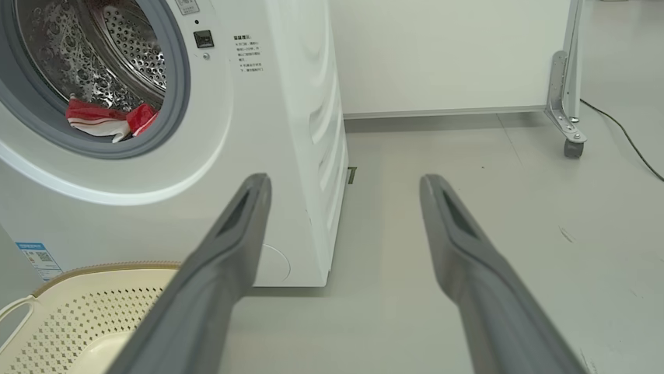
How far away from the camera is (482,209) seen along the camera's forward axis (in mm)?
799

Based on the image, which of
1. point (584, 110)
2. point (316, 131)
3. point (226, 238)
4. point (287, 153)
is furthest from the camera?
point (584, 110)

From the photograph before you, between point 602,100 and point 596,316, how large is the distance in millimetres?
810

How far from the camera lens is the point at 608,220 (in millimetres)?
734

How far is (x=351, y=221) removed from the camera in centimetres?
80.9

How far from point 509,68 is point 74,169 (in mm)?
956

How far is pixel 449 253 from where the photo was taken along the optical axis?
8.4cm

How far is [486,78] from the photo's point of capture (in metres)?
0.967

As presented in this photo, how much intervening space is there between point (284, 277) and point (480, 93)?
0.708m

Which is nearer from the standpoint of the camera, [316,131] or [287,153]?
[287,153]

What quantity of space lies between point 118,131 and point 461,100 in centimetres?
82.0

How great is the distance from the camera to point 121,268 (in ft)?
1.901

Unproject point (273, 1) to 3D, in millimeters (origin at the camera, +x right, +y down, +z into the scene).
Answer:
(-64, -202, 401)

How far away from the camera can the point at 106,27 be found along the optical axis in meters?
0.662

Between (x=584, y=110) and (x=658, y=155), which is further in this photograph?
(x=584, y=110)

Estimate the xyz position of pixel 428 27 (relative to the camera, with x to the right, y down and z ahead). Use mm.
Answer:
(235, -388, 905)

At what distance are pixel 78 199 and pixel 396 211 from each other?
576mm

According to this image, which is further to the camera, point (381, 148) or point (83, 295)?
point (381, 148)

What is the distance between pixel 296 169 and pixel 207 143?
0.412ft

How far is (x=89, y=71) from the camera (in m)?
0.642

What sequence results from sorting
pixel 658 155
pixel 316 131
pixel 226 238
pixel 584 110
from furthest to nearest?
pixel 584 110 → pixel 658 155 → pixel 316 131 → pixel 226 238

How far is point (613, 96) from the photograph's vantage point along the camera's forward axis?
112.9 cm

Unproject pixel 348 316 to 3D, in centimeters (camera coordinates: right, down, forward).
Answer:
(2.5, 20.1, 62.1)
